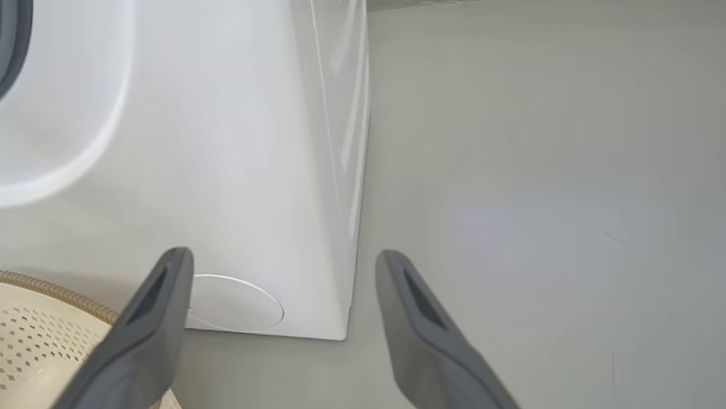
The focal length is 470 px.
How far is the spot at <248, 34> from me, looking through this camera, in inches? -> Roughly 8.3 in.
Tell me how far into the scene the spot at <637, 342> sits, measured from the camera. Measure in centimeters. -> 46.3 cm.
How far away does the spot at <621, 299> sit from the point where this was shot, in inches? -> The depth is 19.5 in.
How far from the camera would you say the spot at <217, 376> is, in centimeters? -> It's roughly 44.7 cm from the lens.
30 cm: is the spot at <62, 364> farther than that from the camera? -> yes
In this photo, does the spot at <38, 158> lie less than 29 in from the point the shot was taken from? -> yes
